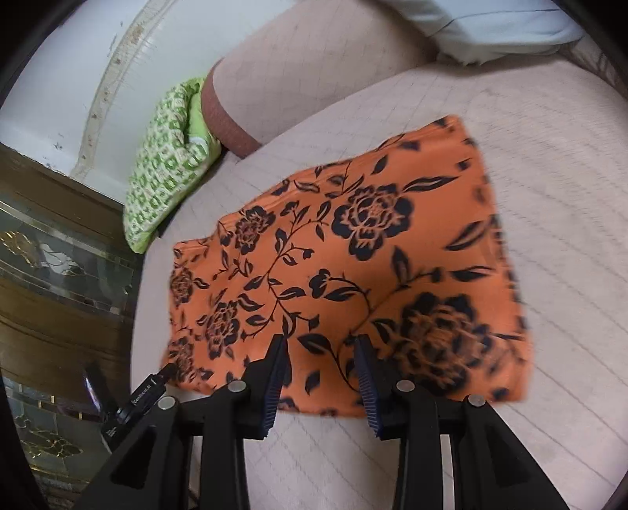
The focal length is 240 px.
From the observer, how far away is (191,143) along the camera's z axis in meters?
0.455

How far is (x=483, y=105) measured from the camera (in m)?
0.177

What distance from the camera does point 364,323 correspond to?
0.182 m

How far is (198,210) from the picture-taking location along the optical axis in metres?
0.511

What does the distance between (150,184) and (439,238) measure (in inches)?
26.49

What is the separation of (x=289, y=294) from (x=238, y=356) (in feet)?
0.293

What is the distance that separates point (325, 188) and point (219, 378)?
24.8 centimetres

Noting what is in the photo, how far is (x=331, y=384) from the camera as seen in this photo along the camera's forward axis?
0.182 m

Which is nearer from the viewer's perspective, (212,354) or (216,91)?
(212,354)

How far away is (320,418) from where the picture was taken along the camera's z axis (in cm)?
19.0

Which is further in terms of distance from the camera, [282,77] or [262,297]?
[282,77]

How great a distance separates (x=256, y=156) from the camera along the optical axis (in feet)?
1.505

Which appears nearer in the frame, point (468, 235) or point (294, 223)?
point (468, 235)

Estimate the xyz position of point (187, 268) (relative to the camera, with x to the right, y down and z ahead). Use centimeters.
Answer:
(-21.8, -1.2, 36.6)

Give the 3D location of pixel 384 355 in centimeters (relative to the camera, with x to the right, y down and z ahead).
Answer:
(4.9, 5.8, 16.4)

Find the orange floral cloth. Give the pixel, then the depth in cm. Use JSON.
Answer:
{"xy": [345, 267], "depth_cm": 20.9}

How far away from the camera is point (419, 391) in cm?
6.9

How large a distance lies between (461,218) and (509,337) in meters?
0.091

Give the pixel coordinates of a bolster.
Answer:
[314, 66]
